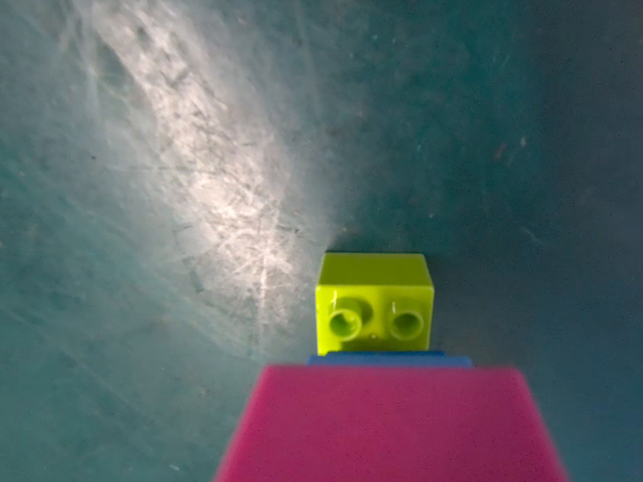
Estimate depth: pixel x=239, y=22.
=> Approximately 8.9 centimetres.
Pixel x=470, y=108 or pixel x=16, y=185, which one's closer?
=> Pixel x=470, y=108.
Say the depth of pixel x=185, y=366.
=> Approximately 13.0 centimetres.
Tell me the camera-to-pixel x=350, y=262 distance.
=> Approximately 10.1 centimetres.
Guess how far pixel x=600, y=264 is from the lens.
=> Approximately 10.0 centimetres.
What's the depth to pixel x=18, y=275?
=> Approximately 12.2 centimetres.
